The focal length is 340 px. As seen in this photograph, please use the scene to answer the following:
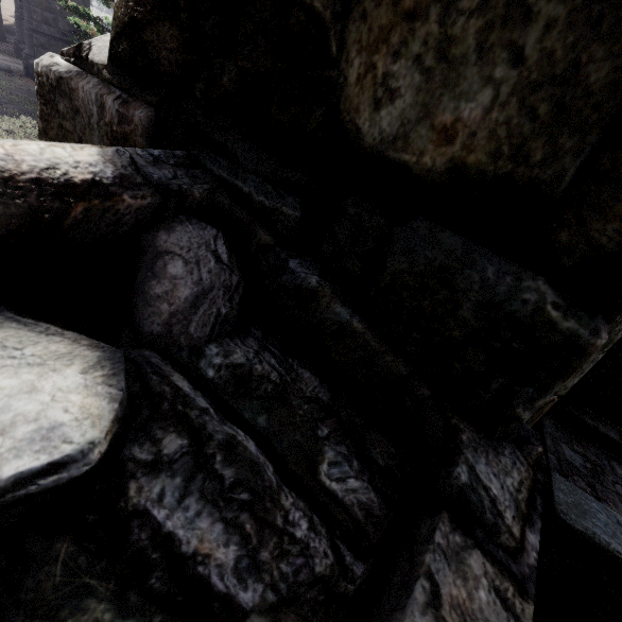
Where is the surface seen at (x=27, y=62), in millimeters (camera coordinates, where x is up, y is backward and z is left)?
(11679, -15491, 13300)

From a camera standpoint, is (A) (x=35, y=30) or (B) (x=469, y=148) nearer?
(B) (x=469, y=148)

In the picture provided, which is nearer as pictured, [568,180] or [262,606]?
[262,606]

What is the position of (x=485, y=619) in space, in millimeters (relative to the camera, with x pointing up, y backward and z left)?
(-483, -551, -274)

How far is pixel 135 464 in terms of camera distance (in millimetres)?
600

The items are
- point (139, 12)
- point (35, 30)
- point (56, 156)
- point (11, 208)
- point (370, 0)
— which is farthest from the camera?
point (35, 30)

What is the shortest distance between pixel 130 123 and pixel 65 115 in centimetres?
41

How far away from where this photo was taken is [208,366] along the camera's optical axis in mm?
810

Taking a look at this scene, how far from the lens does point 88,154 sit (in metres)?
0.78

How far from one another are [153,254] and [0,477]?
21.1 inches

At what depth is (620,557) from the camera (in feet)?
13.6

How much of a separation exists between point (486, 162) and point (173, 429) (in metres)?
0.79

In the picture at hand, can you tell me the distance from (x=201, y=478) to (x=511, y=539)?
599mm

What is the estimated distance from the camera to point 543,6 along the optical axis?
531 millimetres

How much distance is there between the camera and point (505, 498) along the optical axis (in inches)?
28.4

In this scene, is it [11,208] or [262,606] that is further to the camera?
[11,208]

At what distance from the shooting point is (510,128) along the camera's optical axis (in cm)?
60

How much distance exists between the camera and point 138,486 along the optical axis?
1.91 feet

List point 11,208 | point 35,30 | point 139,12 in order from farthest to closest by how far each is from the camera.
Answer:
point 35,30
point 139,12
point 11,208

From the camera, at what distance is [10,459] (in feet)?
1.40

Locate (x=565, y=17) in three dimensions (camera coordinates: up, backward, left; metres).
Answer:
(0.47, -0.52, -0.40)

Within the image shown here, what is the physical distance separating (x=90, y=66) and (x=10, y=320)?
1176 mm

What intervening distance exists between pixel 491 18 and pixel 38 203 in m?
0.87
